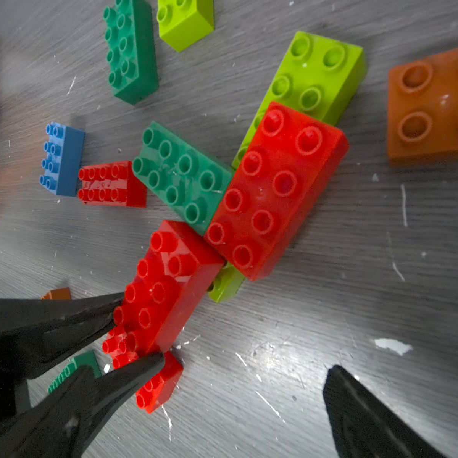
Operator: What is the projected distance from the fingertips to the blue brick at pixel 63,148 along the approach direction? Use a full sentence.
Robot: In the gripper's forward direction, the gap from the tips to the blue brick at pixel 63,148 measures 19.6 cm.
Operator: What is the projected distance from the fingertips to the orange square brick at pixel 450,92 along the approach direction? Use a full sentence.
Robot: In the gripper's forward direction, the gap from the tips to the orange square brick at pixel 450,92 measures 3.6 cm.
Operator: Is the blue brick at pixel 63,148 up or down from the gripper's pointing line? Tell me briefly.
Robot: It's up in the gripper's frame.
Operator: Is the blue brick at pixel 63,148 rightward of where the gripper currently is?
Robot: no
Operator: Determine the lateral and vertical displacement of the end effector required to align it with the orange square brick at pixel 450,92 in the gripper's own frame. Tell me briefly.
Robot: Go 7.9 cm to the right and 8.8 cm up.
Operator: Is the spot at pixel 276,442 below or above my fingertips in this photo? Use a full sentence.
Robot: In the photo, the spot at pixel 276,442 is below the fingertips.
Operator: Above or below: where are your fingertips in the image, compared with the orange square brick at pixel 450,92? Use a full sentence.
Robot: In the image, the fingertips are below the orange square brick at pixel 450,92.
